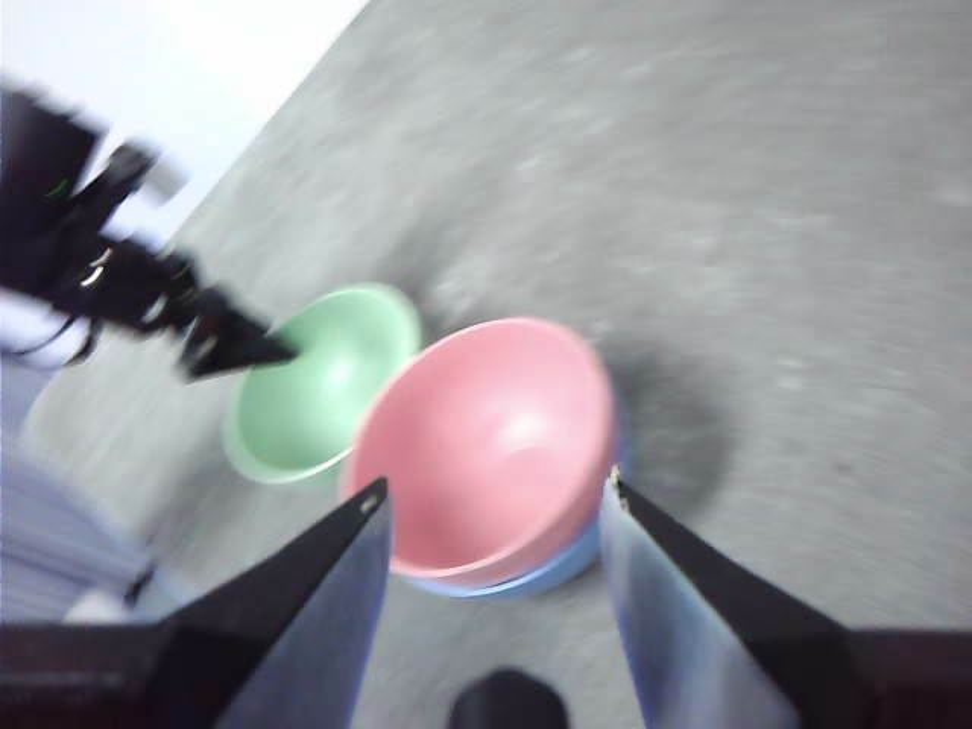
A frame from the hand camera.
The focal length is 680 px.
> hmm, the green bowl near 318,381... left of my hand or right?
left
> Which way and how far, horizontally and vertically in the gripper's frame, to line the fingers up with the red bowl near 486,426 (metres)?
left: 0.006 metres, then down: 0.116 metres
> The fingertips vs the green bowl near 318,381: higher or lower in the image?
lower
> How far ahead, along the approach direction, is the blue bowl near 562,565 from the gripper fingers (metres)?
0.145 metres
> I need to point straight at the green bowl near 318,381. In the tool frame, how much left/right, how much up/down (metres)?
left: 0.137 metres, then down: 0.131 metres
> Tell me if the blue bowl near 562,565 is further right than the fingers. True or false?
true
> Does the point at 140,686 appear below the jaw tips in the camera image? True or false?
true
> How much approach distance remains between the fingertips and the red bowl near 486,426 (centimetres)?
26.2 centimetres
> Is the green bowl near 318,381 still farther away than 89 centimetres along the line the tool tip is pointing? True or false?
false
